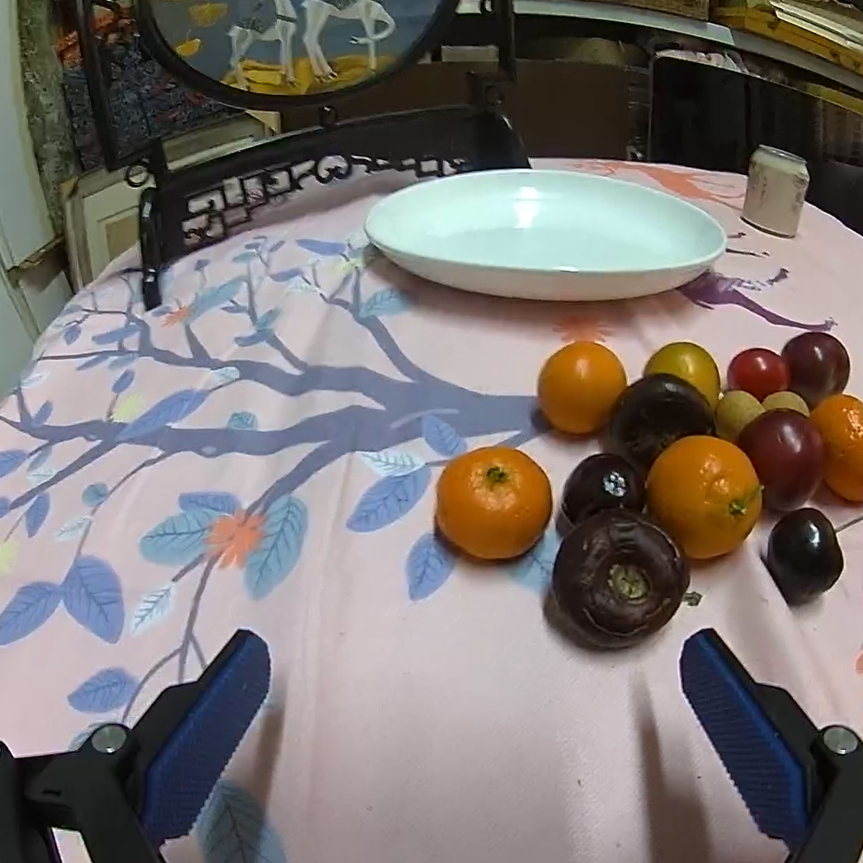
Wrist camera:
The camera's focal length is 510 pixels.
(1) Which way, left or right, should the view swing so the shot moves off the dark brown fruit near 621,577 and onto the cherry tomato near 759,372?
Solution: Right.
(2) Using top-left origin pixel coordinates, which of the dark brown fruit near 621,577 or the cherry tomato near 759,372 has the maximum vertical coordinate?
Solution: The dark brown fruit.
